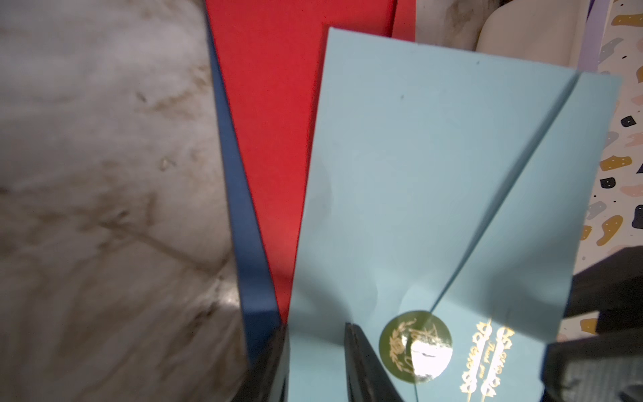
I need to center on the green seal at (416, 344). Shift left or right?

right

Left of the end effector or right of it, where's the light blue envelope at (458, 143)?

right

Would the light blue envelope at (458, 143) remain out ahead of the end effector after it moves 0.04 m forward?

No

